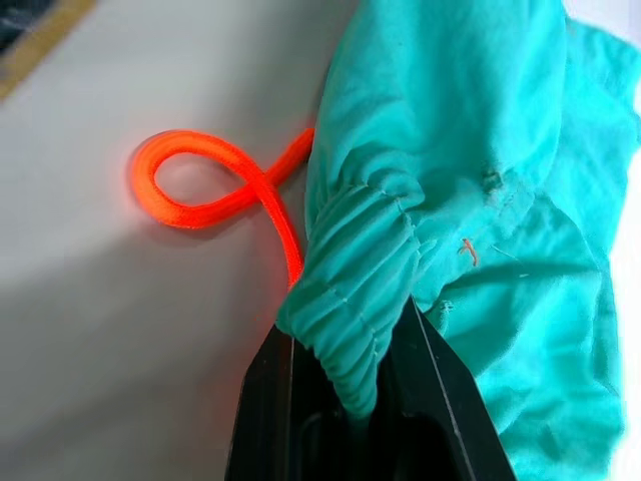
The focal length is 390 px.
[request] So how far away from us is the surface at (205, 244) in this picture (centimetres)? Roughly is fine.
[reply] Approximately 10 cm.
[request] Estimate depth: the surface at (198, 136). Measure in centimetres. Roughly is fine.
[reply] 10 cm from the camera.
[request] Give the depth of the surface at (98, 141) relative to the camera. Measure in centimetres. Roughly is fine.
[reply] It's 9 cm away.
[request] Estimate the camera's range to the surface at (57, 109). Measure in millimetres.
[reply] That's 85 mm.
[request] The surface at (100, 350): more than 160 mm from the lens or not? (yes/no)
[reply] No.
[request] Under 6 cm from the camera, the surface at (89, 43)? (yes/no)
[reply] No.
